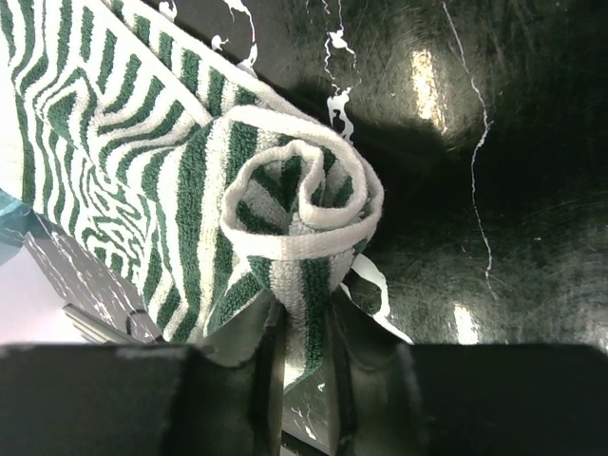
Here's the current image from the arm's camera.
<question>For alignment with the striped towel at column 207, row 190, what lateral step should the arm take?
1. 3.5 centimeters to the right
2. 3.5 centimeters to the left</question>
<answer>2. 3.5 centimeters to the left</answer>
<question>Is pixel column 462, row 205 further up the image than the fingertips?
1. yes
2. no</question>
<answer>1. yes</answer>
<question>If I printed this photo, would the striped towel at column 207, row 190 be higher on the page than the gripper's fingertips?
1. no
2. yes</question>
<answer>2. yes</answer>
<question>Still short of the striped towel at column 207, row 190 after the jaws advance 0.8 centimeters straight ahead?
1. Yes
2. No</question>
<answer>1. Yes</answer>
